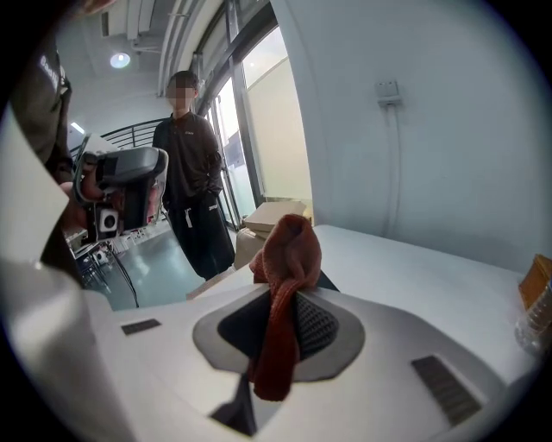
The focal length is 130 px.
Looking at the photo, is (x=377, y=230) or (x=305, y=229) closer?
(x=305, y=229)

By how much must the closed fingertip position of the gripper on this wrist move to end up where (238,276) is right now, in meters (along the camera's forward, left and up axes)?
(0.238, 0.104, -0.110)

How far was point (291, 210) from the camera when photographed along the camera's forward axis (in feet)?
1.916

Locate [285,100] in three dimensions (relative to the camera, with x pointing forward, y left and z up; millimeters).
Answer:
(839, -61, 969)

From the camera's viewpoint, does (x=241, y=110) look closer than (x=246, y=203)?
Yes

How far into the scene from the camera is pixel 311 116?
0.462 m

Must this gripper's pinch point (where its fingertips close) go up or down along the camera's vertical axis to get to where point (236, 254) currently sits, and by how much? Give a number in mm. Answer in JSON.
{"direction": "down", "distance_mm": 159}

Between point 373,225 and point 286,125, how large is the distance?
0.985 meters

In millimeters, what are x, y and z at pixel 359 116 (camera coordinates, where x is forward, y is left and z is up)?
(348, -294, 368)

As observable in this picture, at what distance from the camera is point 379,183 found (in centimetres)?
39.6

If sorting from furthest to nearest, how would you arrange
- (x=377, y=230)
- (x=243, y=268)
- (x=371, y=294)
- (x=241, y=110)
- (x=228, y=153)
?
(x=228, y=153)
(x=241, y=110)
(x=377, y=230)
(x=243, y=268)
(x=371, y=294)

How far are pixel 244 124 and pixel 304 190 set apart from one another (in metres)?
0.977

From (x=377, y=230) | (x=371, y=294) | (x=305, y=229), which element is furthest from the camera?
(x=377, y=230)

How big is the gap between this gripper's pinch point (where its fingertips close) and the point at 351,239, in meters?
0.406

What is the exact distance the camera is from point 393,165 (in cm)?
33.6

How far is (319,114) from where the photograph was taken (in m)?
0.438

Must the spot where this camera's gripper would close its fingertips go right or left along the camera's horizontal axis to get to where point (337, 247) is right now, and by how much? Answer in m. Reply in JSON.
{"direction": "right", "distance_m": 0.202}

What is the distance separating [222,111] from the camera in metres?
1.441

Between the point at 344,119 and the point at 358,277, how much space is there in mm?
537

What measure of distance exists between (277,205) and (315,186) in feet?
0.699

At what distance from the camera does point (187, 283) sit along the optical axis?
1.481 metres

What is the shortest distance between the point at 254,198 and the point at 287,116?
91.0 cm

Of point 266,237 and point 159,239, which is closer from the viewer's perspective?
point 266,237

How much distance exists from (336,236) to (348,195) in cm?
18.3

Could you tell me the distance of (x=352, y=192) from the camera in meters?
0.481

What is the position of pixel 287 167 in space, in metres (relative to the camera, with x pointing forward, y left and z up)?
(1.105, -0.090, 0.466)

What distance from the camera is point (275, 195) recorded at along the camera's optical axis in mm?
1353
